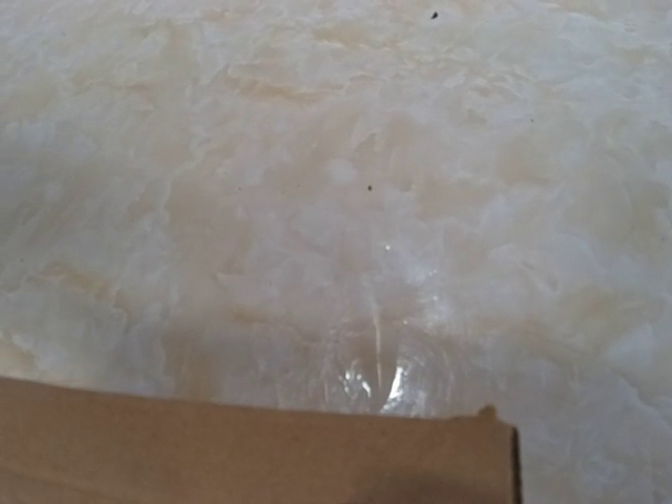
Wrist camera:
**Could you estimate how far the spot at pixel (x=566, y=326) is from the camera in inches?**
8.1

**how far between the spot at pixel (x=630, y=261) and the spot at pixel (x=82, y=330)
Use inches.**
10.1

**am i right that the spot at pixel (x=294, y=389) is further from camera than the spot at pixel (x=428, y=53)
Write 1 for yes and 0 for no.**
0

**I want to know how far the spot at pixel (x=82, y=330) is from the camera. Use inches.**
9.8

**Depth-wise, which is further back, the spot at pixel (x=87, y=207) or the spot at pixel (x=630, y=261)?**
spot at pixel (x=87, y=207)

